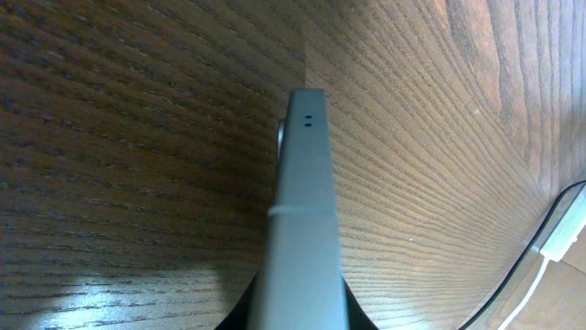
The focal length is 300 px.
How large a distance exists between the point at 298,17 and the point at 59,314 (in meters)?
0.088

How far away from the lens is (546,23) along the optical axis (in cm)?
15.1

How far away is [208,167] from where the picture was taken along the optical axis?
73 millimetres

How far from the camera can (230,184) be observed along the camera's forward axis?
7.9cm

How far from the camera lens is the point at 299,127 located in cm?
6.4

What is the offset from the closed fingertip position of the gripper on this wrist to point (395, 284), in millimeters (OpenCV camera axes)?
(62, 39, 86)

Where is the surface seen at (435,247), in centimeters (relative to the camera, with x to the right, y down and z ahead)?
(9.2, 5.3, 19.4)

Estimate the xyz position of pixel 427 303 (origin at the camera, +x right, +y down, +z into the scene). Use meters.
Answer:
(0.106, 0.112, 0.239)

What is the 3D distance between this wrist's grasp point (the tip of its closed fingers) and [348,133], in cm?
4.8

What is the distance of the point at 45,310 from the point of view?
0.065 m

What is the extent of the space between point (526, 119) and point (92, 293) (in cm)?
24.5

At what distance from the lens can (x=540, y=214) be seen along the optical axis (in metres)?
0.373

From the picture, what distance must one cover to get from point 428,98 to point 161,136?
10.0 centimetres

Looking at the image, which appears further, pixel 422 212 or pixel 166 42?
pixel 422 212

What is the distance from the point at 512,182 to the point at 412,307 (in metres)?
0.128

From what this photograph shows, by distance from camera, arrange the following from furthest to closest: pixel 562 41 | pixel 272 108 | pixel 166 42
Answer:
pixel 562 41, pixel 272 108, pixel 166 42

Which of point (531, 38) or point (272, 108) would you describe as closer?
point (272, 108)

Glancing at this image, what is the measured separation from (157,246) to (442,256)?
7.91 inches

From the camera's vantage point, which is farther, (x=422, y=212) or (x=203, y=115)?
(x=422, y=212)

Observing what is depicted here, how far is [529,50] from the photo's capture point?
6.02 inches

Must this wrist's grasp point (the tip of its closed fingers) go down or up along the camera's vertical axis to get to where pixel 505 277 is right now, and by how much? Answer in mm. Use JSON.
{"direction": "down", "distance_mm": 125}

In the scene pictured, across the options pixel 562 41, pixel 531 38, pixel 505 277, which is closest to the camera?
pixel 531 38

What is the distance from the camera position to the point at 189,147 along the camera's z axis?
6.9 centimetres

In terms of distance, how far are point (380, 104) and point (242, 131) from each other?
5.2 centimetres

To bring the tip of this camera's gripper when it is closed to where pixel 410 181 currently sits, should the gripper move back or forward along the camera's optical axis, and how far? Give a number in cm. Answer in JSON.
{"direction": "forward", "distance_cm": 4.2}

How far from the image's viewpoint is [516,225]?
31.6cm

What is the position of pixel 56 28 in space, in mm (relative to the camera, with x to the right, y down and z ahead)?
(-38, -22, 47)
